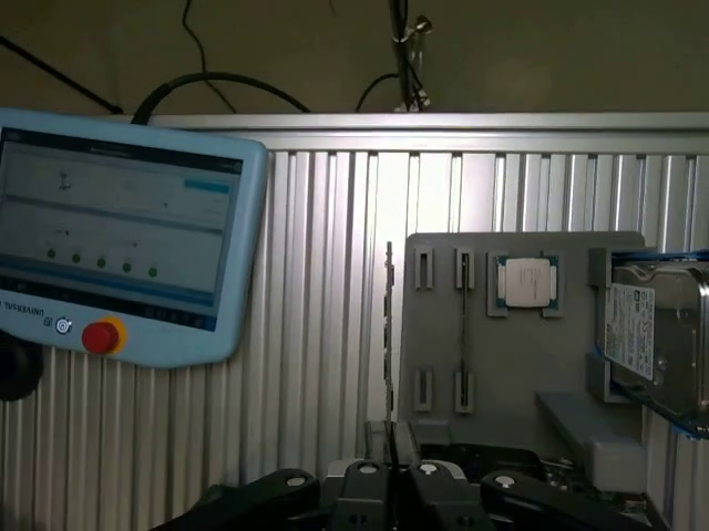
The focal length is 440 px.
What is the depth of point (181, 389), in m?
0.450
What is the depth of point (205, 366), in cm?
44.9
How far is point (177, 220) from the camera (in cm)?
41.4
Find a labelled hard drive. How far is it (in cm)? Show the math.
Location: (656, 298)
Edge pixels: (656, 254), (656, 410)
Apparent span = 410 - 254 = 156 px
True span ≈ 10.7 cm
Depth = focal length * true span / apparent span = 440 * 10.7 / 156 = 30.2 cm
